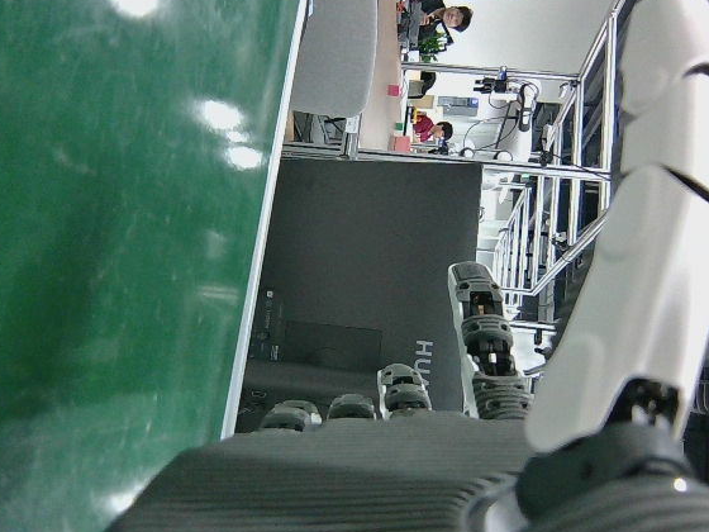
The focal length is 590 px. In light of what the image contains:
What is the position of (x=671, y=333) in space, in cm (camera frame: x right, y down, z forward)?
(3.9, 0.8, 7.1)

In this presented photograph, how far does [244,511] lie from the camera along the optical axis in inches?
3.05

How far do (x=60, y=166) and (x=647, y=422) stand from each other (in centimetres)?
12.0

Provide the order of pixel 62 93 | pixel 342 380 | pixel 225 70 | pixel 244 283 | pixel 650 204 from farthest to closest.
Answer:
pixel 342 380 → pixel 244 283 → pixel 225 70 → pixel 62 93 → pixel 650 204

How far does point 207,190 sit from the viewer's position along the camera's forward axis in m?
0.217

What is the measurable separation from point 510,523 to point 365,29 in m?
1.732

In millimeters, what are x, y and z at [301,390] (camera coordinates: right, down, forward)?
(-56, 133, 625)

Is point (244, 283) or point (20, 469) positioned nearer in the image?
point (20, 469)

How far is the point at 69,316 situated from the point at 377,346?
0.569 metres

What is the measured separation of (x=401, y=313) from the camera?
2.267 ft

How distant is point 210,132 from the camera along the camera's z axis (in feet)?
0.704

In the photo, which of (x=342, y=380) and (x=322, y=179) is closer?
(x=342, y=380)

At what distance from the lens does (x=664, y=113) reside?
81 mm

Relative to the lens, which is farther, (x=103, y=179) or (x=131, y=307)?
(x=131, y=307)

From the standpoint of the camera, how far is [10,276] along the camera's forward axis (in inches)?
4.51

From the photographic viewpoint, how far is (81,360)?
14.4 cm

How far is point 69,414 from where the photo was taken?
14.2 centimetres

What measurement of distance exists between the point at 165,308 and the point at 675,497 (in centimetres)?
16.4

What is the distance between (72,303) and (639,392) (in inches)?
4.74

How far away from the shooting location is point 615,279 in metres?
0.075

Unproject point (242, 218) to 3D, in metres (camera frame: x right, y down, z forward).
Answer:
(-0.051, -0.021, 0.267)

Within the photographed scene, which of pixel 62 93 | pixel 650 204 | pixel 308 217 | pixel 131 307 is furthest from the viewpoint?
pixel 308 217

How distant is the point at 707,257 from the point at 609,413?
0.077ft
